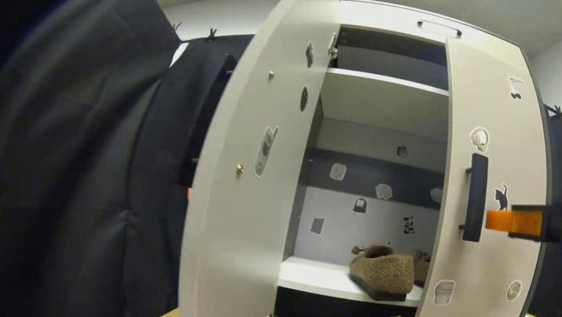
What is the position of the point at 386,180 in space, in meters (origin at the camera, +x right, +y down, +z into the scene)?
(0.289, 0.060, 0.643)

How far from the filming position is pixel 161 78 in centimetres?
103.0

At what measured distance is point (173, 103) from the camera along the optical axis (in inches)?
40.00

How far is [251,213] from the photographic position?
0.244m

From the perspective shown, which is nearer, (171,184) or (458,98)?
(458,98)

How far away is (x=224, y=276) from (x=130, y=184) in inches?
34.82

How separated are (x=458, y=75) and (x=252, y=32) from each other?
0.983m

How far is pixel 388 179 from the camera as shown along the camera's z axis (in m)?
0.642

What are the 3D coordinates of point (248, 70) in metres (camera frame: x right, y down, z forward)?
(-0.028, -0.080, 0.188)

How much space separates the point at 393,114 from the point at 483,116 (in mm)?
241

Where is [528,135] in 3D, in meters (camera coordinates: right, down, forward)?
(0.493, -0.097, 0.330)

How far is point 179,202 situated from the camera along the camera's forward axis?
92.8 centimetres

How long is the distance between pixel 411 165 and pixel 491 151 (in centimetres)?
30.2

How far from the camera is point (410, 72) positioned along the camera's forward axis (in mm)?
600

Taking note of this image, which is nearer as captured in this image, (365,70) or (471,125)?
(471,125)

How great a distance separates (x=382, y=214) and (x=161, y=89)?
1.066 metres

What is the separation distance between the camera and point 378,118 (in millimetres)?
634

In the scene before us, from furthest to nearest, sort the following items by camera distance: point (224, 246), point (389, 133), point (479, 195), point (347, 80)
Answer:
point (389, 133)
point (347, 80)
point (479, 195)
point (224, 246)

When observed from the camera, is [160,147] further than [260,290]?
Yes

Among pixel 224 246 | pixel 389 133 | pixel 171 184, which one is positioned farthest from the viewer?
pixel 171 184

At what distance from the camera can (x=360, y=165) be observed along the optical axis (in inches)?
26.27

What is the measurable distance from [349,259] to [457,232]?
1.184 ft

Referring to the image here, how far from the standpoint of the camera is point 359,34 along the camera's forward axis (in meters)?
0.519
